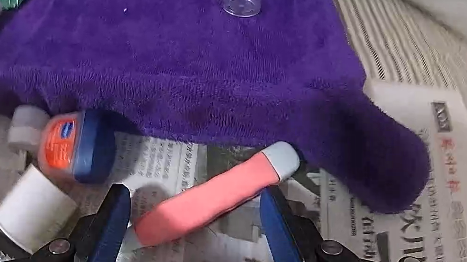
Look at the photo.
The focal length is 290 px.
Compared with panning right, does panning the camera left carry less or more chance of the blue lid blocking the middle of the view? Answer: more
If the blue lid tows the pink tube behind it, which way is the pair heading in the image, right or left? Answer: left
